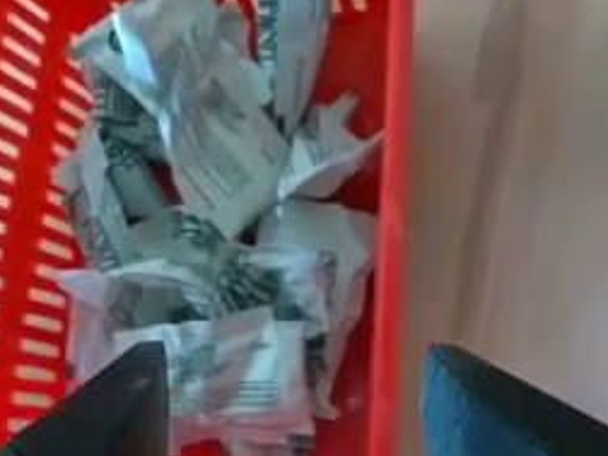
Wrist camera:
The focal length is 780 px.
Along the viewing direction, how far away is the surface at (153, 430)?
87 mm
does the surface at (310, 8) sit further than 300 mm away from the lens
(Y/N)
N
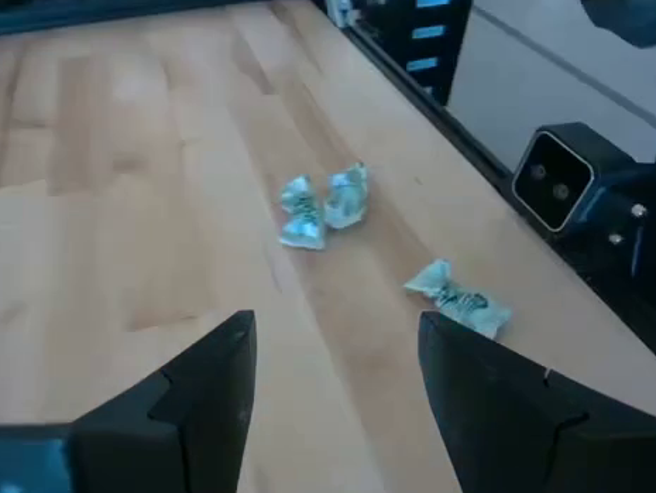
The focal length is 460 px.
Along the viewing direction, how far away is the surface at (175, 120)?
344 mm
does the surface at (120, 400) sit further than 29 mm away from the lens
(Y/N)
Y
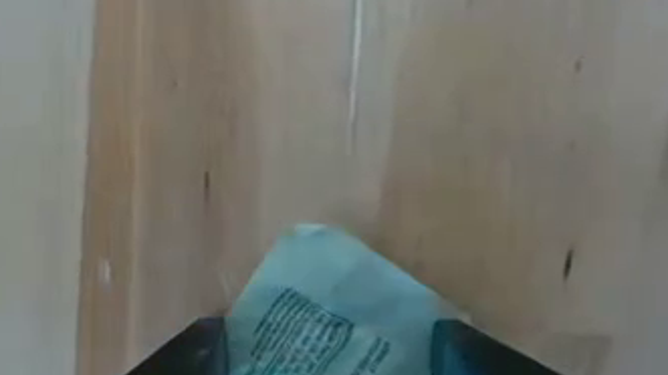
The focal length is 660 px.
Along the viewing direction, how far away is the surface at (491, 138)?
102 mm
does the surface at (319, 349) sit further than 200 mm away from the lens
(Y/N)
N
